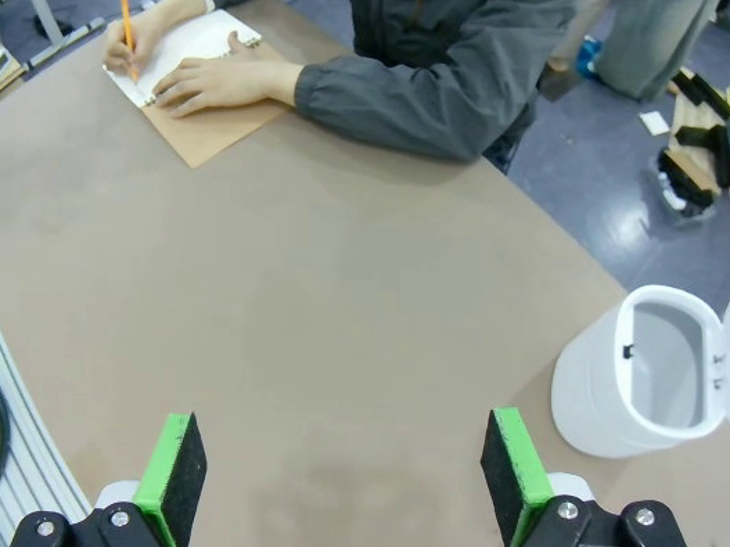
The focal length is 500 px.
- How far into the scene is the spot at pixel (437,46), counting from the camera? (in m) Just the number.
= 0.66
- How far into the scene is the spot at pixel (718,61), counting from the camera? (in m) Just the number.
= 2.25
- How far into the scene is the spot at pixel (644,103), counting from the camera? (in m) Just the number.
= 1.97
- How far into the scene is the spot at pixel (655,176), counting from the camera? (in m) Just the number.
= 1.72
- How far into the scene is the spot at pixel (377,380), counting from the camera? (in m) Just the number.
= 0.48
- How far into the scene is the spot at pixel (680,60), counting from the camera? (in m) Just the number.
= 1.66
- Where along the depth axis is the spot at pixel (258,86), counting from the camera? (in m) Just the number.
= 0.59
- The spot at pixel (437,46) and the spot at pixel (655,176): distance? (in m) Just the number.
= 1.48
